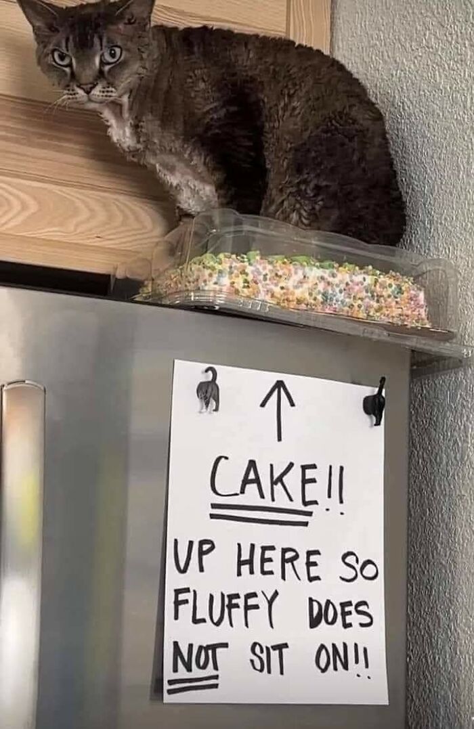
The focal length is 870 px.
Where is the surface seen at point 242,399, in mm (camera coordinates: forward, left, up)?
(812, -5, -32)

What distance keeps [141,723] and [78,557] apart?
0.15 m

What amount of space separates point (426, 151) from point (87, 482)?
1.91 feet

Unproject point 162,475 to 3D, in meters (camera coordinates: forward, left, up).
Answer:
(0.76, 0.07, -0.10)

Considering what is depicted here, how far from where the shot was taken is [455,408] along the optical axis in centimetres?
94

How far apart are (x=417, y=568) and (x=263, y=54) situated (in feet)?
2.18

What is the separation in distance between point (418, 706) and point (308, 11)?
944 mm

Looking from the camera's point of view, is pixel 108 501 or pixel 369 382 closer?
pixel 108 501

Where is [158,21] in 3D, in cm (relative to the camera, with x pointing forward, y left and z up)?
(120, 11, 48)

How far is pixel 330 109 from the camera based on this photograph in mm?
1082

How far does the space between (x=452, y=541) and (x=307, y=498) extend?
0.20 meters

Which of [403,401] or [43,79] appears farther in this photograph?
[43,79]

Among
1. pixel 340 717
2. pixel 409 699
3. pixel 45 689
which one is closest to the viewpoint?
pixel 45 689

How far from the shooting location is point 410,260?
964 mm

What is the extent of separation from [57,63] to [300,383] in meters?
0.51

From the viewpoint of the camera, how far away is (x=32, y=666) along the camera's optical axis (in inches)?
25.8

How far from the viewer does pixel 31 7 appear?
1.04 m

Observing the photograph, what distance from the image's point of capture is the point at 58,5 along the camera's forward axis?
1.14 m

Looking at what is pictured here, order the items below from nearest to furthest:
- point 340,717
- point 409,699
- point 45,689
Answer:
point 45,689, point 340,717, point 409,699

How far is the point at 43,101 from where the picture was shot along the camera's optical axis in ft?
3.69

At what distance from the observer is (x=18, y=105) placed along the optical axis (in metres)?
1.11

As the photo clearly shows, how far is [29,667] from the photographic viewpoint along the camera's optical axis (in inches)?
25.8

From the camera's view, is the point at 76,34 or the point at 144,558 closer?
the point at 144,558
